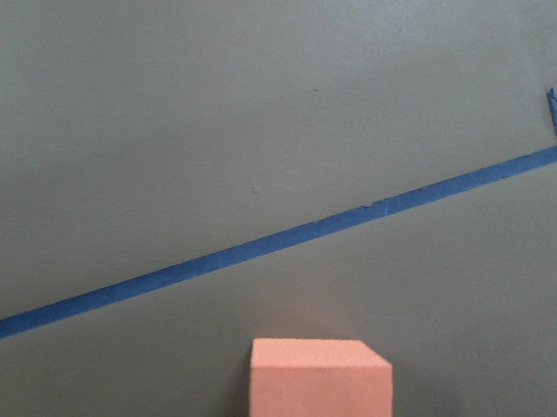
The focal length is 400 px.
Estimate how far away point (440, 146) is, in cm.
24.8
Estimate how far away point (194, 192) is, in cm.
23.6
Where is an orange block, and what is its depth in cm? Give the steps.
Position in the image: (302, 377)
Edges: (251, 377), (392, 377)
Apparent span = 392 - 251 = 141 px
True span ≈ 6.0 cm
Distance from the camera = focal length · true span / apparent span = 400 · 6.0 / 141 = 17.0 cm
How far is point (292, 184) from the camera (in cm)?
24.0
